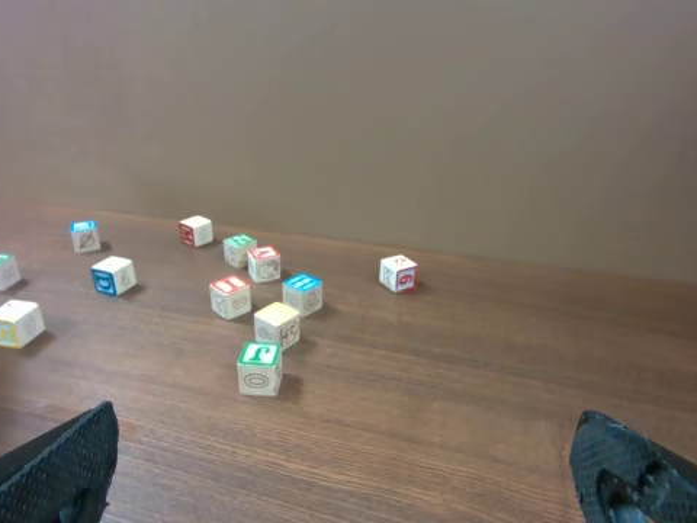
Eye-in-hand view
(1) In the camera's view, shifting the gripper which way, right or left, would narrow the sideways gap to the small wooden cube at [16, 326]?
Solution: Left
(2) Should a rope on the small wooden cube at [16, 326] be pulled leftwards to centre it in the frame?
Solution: No
